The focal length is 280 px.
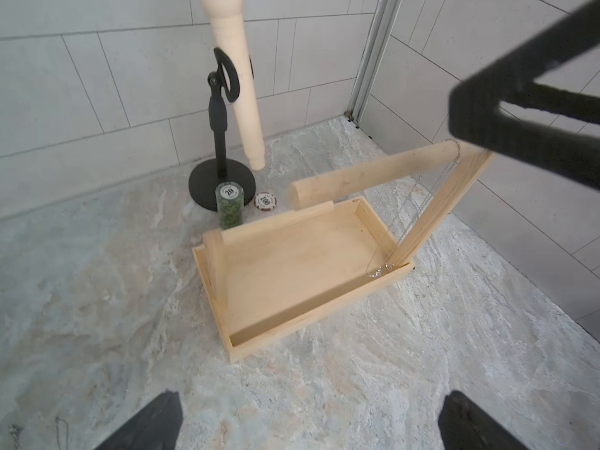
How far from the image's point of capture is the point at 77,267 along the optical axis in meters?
0.370

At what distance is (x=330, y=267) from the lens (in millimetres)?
432

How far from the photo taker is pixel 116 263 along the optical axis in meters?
0.381

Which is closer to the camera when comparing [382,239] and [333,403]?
[333,403]

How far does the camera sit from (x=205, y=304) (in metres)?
0.369

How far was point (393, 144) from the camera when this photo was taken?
69.5cm

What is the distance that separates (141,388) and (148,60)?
404mm

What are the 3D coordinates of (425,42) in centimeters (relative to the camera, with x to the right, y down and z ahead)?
(25.2, -33.9, 57.0)

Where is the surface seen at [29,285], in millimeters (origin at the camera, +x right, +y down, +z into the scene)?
(-329, 69, 347)

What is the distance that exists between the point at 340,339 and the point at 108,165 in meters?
0.456

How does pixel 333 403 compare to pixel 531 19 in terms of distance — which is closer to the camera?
pixel 333 403

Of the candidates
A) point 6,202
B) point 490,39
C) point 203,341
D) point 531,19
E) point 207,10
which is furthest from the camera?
point 490,39

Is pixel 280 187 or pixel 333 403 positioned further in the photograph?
pixel 280 187

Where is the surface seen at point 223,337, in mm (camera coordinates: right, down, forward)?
(-88, 123, 319)

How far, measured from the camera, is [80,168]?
18.15 inches

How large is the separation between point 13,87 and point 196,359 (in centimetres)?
38.1

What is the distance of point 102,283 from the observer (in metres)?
0.364

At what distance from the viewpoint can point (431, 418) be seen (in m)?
0.331

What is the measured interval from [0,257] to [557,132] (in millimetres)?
537

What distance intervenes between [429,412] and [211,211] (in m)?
0.410

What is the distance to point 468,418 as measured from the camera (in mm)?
72

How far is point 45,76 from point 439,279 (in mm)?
617

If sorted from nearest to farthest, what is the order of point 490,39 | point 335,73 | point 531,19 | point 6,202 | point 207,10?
point 207,10 → point 6,202 → point 531,19 → point 490,39 → point 335,73
